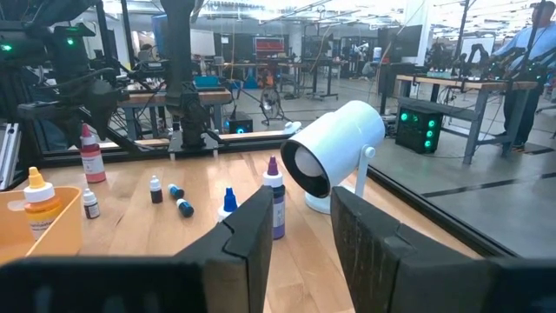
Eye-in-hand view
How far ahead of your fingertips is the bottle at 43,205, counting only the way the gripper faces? 180 millimetres in the pointing direction.
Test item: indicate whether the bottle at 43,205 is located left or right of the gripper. From what I can see, left.
